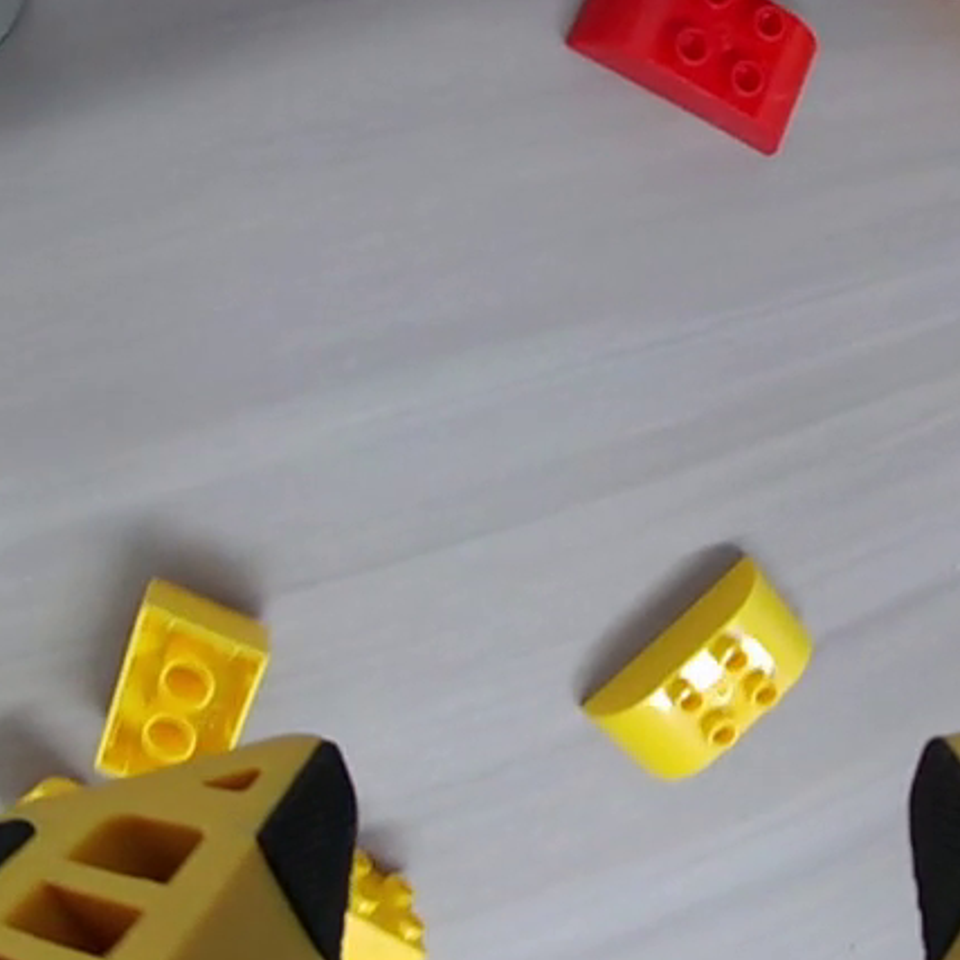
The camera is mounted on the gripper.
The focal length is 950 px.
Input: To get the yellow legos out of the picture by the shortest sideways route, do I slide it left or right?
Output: Right.
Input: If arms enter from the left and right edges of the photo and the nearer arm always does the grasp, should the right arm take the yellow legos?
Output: Yes.
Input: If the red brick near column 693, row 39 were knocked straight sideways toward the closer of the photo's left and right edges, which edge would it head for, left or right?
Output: Right.
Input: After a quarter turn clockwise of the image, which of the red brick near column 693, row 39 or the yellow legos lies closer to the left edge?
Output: The yellow legos.
